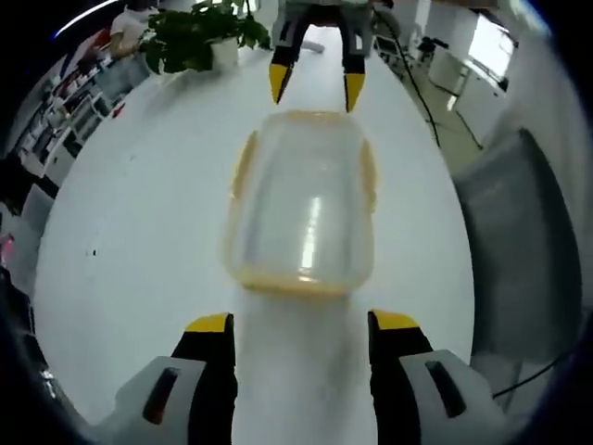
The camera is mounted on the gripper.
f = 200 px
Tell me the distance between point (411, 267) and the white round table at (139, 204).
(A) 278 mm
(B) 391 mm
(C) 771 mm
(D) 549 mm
B

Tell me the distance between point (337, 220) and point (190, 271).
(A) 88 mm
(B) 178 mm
B

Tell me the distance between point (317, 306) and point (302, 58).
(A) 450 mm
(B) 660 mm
B

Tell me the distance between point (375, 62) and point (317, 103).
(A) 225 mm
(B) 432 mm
B

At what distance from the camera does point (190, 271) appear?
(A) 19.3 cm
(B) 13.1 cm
A

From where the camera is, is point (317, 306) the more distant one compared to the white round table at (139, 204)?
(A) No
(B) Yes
A

